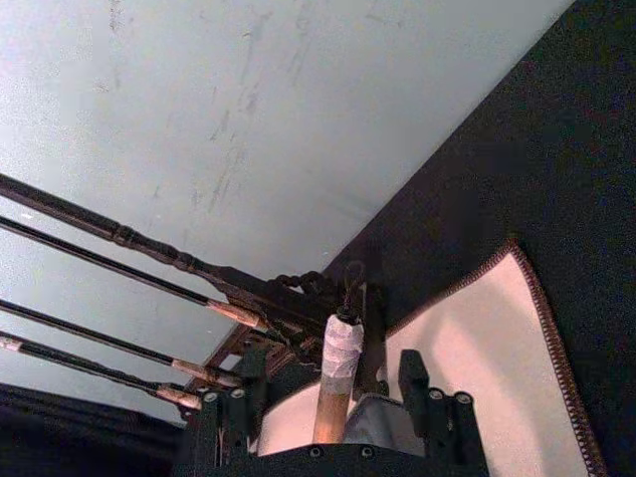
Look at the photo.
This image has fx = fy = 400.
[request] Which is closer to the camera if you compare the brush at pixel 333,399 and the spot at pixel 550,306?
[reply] The brush at pixel 333,399, I think.
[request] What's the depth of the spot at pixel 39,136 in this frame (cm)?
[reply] I'd estimate 39.9 cm.
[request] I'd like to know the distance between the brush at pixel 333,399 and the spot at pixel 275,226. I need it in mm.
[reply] Straight line: 333 mm.
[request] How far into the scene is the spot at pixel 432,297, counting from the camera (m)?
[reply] Depth: 0.277 m.
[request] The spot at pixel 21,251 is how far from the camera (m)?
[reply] The spot at pixel 21,251 sits about 0.548 m away.
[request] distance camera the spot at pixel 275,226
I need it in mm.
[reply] Somewhere near 466 mm.
